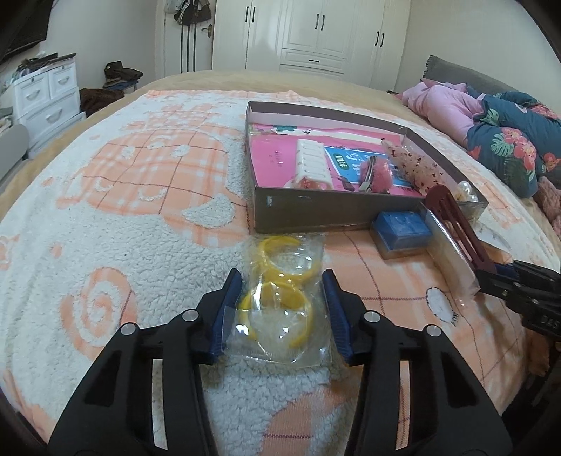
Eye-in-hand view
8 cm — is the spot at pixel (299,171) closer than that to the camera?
No

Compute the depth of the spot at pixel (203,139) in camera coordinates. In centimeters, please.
25.6 cm

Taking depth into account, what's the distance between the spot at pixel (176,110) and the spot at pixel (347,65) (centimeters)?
265.2 cm

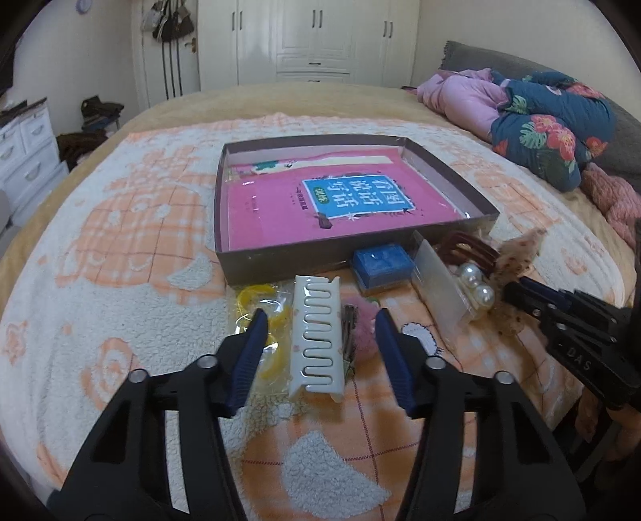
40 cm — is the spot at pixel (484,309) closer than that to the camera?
Yes

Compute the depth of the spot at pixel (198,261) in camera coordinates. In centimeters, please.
20.4 cm

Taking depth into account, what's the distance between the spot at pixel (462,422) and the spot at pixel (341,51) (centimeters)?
293.2 cm

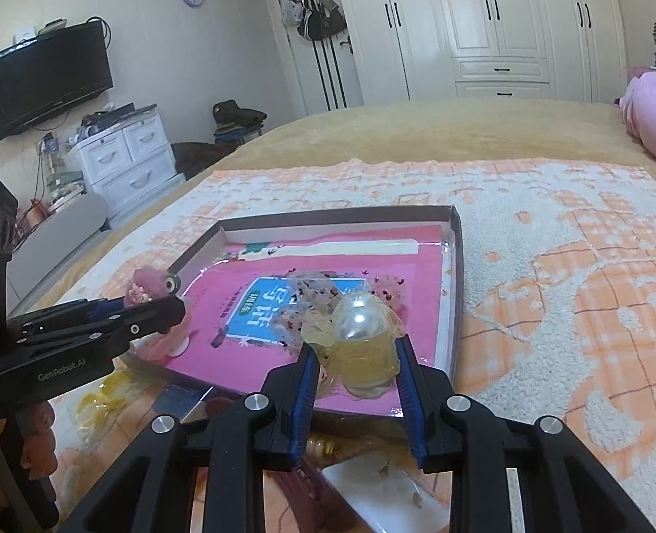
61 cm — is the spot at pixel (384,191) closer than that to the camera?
Yes

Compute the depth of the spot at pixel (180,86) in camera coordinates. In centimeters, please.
187.3 cm

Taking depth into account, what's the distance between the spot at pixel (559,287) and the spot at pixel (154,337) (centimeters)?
35.6 cm

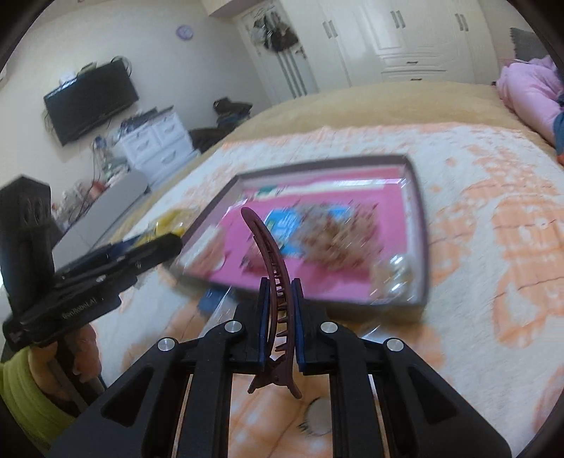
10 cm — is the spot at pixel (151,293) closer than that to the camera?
No

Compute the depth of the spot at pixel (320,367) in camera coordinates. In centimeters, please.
6.4 cm

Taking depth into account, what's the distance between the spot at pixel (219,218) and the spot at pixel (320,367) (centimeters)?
32.9 cm

